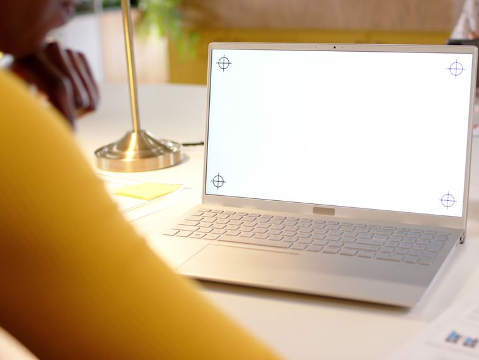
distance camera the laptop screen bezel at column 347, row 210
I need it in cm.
116.4 cm.
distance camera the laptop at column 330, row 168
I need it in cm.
117.5 cm.
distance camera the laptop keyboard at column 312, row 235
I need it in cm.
110.7 cm.
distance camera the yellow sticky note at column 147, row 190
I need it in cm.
133.4 cm.
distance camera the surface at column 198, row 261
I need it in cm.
106.1 cm.
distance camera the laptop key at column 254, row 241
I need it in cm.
109.7 cm.
